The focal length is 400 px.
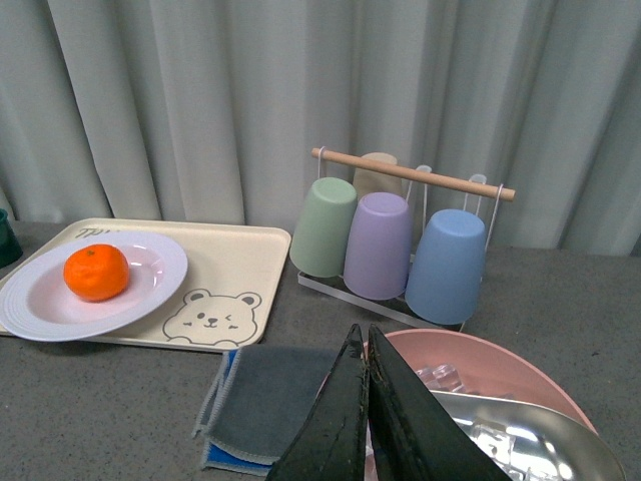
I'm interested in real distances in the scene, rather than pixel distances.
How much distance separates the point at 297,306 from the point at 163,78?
0.356 meters

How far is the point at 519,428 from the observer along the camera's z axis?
28.2 cm

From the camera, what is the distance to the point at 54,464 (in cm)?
35.0

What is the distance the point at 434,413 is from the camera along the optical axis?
70 millimetres

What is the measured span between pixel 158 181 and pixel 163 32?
0.814 ft

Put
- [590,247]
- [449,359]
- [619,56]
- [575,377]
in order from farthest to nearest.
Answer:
[590,247]
[619,56]
[575,377]
[449,359]

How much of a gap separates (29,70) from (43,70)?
0.018 m

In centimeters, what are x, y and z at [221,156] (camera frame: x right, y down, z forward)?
(-15.2, -13.6, 61.2)

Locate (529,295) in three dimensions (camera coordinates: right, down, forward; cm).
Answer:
(29.4, 7.0, 55.9)

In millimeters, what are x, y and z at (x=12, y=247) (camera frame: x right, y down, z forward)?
(-481, 2, 616)

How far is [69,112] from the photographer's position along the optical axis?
1.937 ft

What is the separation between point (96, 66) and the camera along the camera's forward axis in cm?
53.3

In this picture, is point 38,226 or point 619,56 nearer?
point 619,56

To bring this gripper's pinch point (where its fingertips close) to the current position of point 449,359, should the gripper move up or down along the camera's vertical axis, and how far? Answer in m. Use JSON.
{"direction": "down", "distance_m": 0.081}

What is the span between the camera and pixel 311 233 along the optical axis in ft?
1.551

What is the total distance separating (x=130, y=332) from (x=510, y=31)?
1.991ft

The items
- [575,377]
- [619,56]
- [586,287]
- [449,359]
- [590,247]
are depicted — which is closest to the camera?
[449,359]

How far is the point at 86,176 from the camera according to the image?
65.6cm

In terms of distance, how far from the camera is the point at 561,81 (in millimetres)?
556

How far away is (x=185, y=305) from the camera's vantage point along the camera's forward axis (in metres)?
0.530

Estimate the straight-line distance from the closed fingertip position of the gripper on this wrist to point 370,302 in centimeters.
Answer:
42.6

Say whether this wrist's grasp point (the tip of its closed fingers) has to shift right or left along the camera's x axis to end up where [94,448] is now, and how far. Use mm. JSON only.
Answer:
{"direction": "left", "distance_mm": 215}

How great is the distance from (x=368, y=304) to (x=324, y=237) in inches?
4.64

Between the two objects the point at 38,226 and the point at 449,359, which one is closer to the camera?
the point at 449,359

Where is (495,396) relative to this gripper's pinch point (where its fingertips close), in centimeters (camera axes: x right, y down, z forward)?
(14.4, 10.9, 24.4)

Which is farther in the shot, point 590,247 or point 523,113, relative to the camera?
point 590,247

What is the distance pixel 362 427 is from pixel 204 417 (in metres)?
0.366
